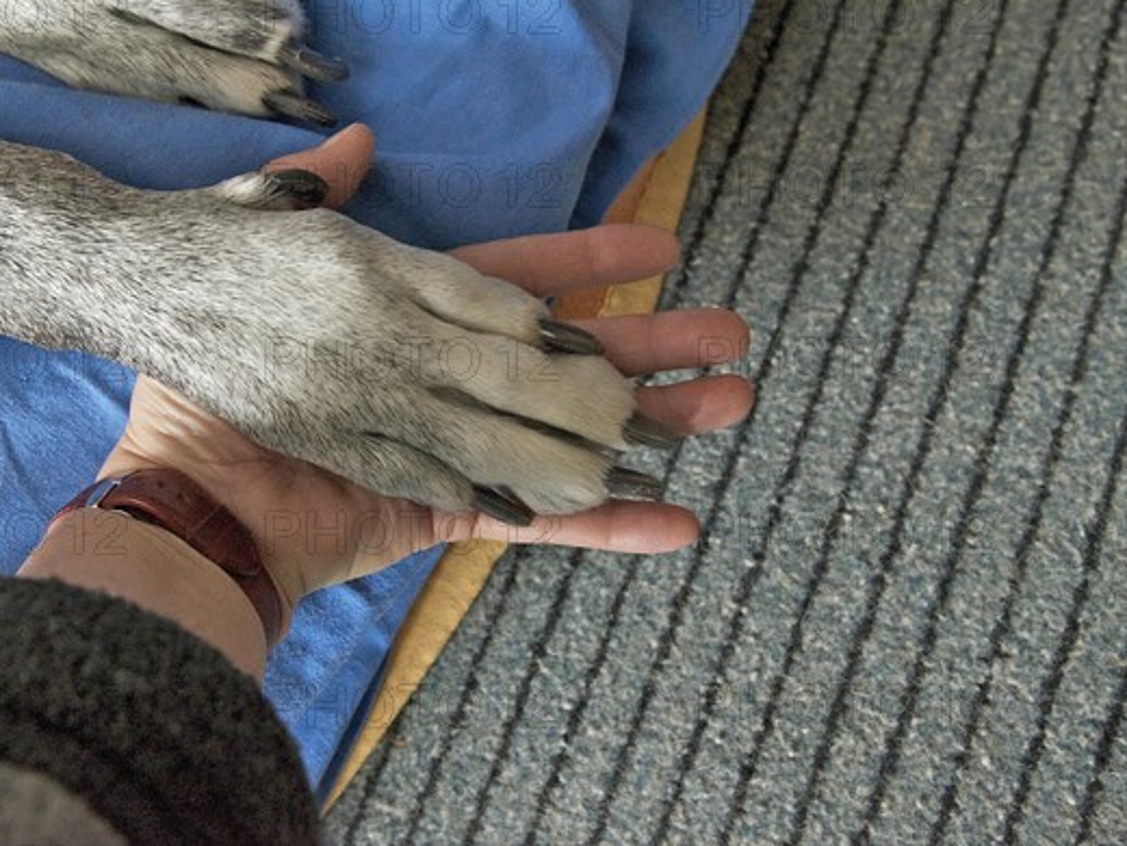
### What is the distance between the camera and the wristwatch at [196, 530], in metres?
0.532m.

